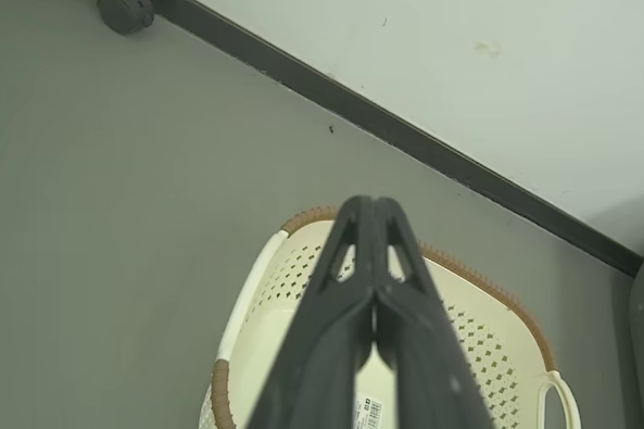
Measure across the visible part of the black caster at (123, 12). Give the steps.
True size ≈ 6.4 cm
Edges: (100, 13), (152, 11)
Apparent size = sqrt((152 - 100)^2 + (13 - 11)^2) = 52 px
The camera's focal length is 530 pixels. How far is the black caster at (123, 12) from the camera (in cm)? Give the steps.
Distance = focal length * true size / apparent size = 530 * 6.4 / 52 = 65.2 cm
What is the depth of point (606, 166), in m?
0.738
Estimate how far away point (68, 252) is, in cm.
48.1
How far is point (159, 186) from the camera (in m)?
0.564
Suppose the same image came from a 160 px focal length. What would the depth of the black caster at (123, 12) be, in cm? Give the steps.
Distance = focal length * true size / apparent size = 160 * 6.4 / 52 = 19.7 cm
